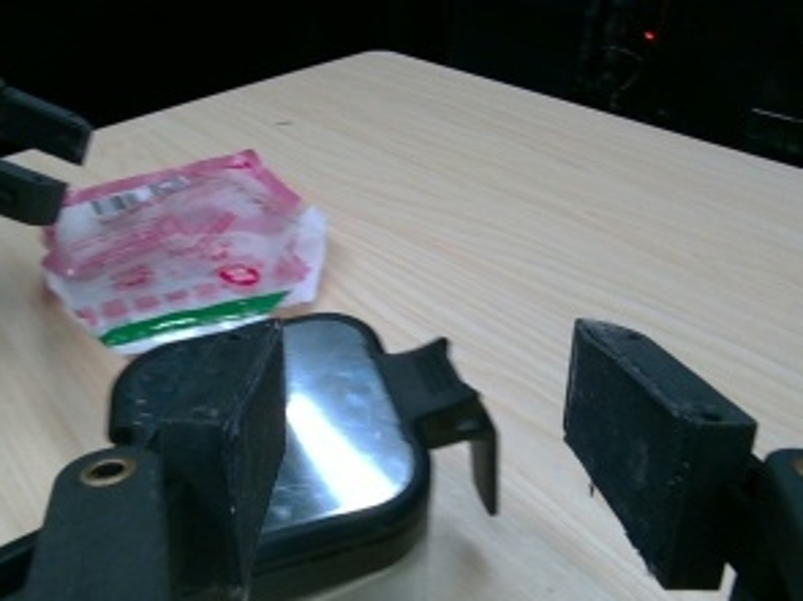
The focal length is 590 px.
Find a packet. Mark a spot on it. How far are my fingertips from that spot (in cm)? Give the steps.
Where the fingertips would meet: pixel (424, 360), depth ≈ 11.2 cm
Packet: pixel (189, 243), depth ≈ 31.2 cm
Forward = object depth − fingertip depth = 31.2 − 11.2 = 20.0 cm
Right of the fingertips ≈ -10.8 cm
Down from the fingertips ≈ -5.0 cm
Straight-line distance = √(forward² + right² + down²) = √(20.0² + (-10.8)² + (-5.0)²) = 23.3 cm
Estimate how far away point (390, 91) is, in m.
0.576
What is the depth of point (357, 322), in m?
0.180
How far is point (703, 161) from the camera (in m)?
0.447
